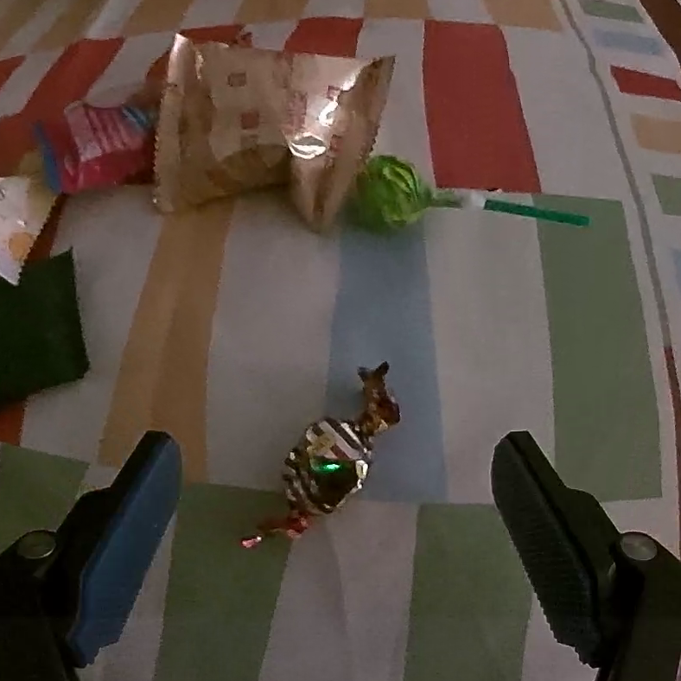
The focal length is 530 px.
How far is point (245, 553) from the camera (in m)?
0.14
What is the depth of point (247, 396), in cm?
16.0
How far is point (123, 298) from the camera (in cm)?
17.9
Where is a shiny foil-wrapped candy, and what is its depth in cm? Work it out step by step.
Pixel: (327, 467)
Opposite edges: (299, 443), (360, 488)
Apparent span = √((360 - 299)² + (488 - 443)²) = 76 px
True span ≈ 2.0 cm
Depth = focal length · true span / apparent span = 530 · 2.0 / 76 = 13.9 cm
